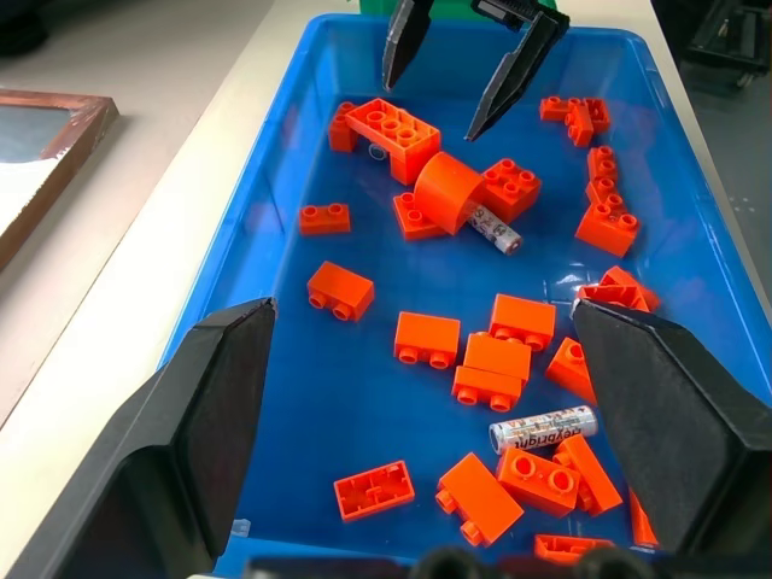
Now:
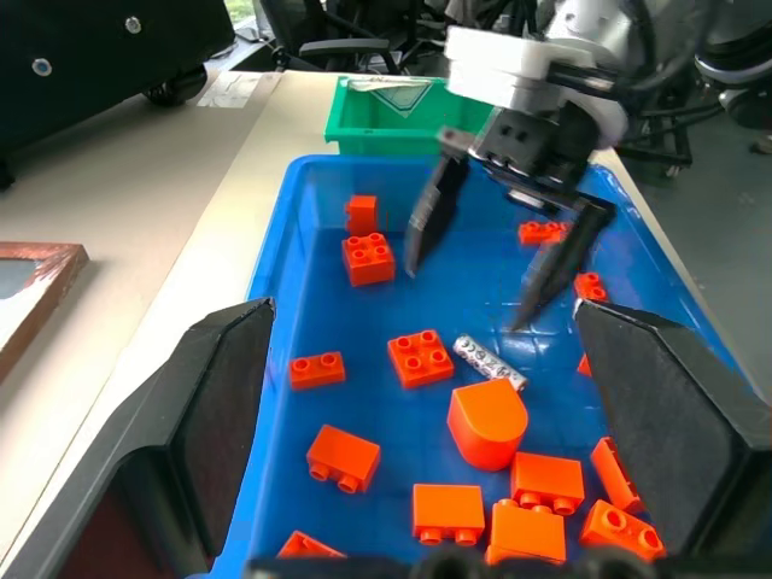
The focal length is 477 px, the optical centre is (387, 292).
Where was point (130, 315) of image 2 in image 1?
[157, 165]
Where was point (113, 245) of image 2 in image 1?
[143, 101]
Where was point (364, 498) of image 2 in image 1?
[356, 326]
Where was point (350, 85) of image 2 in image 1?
out of view
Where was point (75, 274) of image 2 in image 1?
[106, 126]
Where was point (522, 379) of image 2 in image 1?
[517, 236]
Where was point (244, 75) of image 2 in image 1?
out of view
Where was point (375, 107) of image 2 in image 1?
out of view
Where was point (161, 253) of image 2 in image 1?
[185, 112]
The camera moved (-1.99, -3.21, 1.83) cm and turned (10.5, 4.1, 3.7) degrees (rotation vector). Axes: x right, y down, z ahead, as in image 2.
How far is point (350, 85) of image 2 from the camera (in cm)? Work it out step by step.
Same point in image 1: out of view, so can't triangulate
Estimated depth ≈ 42.9 cm
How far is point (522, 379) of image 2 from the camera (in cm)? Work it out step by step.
Same point in image 1: (517, 236)
Lens distortion: small
With the camera's turn undone = (517, 236) rotated by (-10.5, -4.1, -3.7) degrees = (479, 317)
Disparity in y = 317 - 379 = -62 px
Pixels from centre = 317 - 292 = 25 px
Depth = (focal length * move down - pixels from centre * move ahead) / disparity = (477 * (-3.21) - 25 * 1.83) / (-62) = (-1531.17 - 45.75) / (-62) = -1576.92 / (-62) = 25.4 cm
